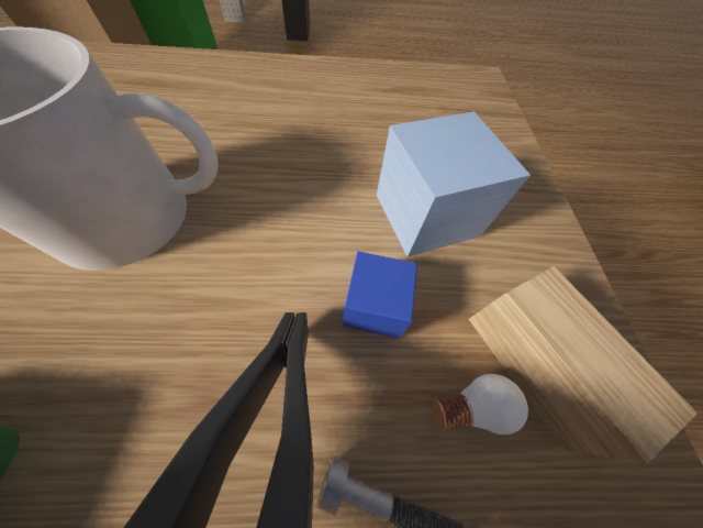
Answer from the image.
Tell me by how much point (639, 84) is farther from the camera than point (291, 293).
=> The range offset of point (639, 84) beyond point (291, 293) is 1658 mm.
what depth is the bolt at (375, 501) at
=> The distance between the lens and the bolt at (375, 501) is 111 mm.
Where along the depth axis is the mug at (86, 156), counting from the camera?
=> The range from the camera to the mug at (86, 156) is 121 mm.
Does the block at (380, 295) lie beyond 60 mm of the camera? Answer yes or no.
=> yes
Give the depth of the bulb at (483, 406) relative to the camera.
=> Seen from the camera, the bulb at (483, 406) lies at a depth of 123 mm.
